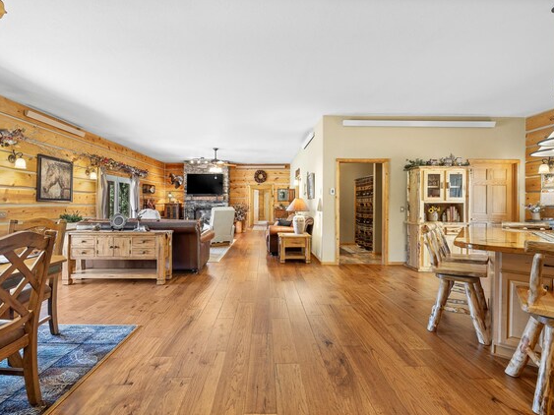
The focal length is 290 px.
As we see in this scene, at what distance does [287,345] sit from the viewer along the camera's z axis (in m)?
2.30

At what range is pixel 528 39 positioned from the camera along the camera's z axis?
3047mm

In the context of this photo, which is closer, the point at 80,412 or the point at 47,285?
the point at 80,412

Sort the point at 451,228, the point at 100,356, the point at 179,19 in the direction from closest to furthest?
the point at 100,356, the point at 179,19, the point at 451,228

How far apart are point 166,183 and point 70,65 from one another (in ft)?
27.5

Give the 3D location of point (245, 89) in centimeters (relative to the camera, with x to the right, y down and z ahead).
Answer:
(-47, -172, 417)

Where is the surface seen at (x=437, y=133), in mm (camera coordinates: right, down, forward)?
(2987, -1389, 5471)

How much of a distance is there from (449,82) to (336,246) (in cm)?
306

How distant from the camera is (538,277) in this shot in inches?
66.2

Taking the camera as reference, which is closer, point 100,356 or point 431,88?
point 100,356

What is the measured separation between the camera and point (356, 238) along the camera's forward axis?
26.2 feet

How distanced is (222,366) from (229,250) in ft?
16.3

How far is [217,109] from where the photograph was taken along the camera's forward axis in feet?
16.4

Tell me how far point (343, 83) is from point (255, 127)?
2.64 m

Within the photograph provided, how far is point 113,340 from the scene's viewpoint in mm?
2301

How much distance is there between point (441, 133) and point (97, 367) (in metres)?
6.11

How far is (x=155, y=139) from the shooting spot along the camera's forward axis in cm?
732

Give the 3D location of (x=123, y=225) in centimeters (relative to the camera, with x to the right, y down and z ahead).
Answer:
(-228, 27, 413)

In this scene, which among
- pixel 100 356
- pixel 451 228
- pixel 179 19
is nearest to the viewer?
pixel 100 356

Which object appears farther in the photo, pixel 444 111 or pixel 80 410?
pixel 444 111

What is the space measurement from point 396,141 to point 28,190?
21.8 feet

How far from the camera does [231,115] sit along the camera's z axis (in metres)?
5.36

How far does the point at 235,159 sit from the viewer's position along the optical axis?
10.7 m
